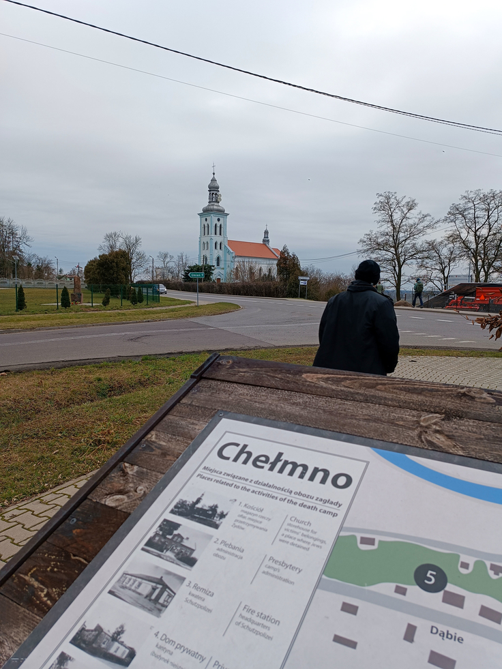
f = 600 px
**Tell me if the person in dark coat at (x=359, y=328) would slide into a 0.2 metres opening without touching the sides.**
no

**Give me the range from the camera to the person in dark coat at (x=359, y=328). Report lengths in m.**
The z-distance from the camera to the person in dark coat at (x=359, y=328) is 4.23 metres.

